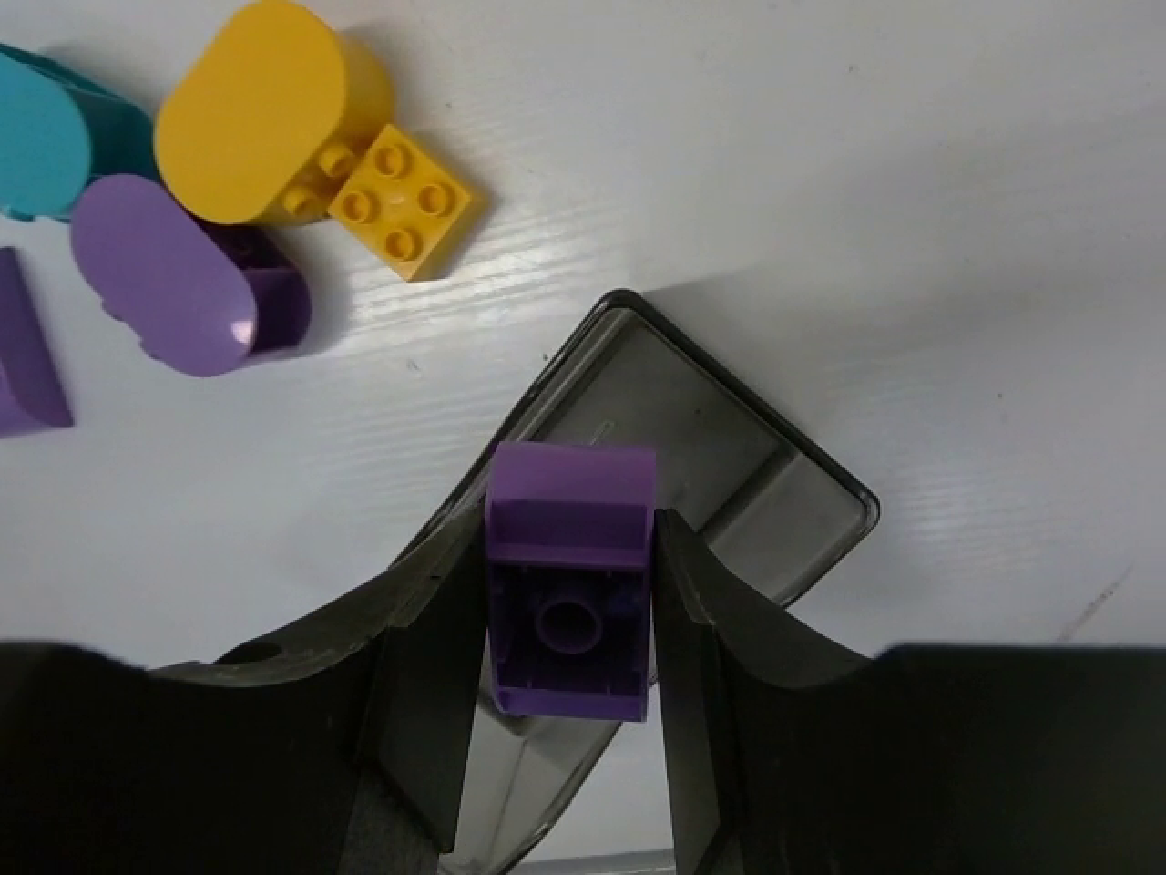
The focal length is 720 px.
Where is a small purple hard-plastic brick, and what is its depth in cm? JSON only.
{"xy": [569, 509], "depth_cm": 13.1}
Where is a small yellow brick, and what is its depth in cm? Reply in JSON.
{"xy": [407, 208], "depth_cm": 20.0}
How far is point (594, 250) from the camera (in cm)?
21.6
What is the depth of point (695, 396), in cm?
22.3
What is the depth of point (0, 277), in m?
0.23
